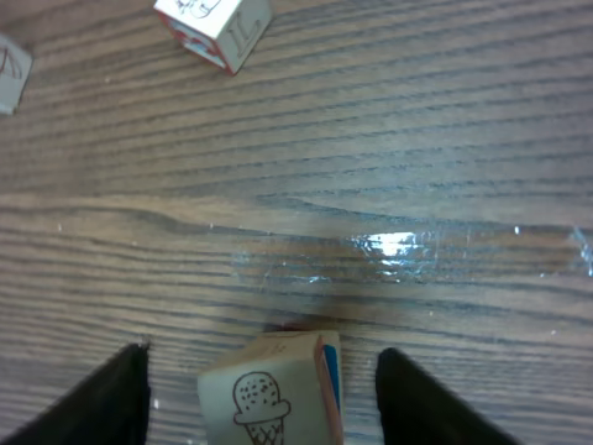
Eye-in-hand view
Prompt: For this image, is the surface at 52,158 less than 10 centimeters away from the camera? Reply YES or NO.
Response: NO.

Prompt: Compute the depth of the surface at 116,174 in camera coordinates. (in cm) Round it.
Response: 17 centimeters.

Prompt: How far would I have to move to get from the surface at 116,174 to the surface at 461,68 in a straight line? (in cm) Round it.
Response: 15 centimeters.

Prompt: please estimate depth for the surface at 10,356
(in cm) Round it.
Response: 17 centimeters.

Prompt: Along the viewing direction, how far away is the surface at 67,205? (in cm) Round it.
Response: 17 centimeters.

Prompt: Could you check if the surface at 461,68 is closer to the camera than 10 centimeters? Reply YES or NO.
Response: NO.

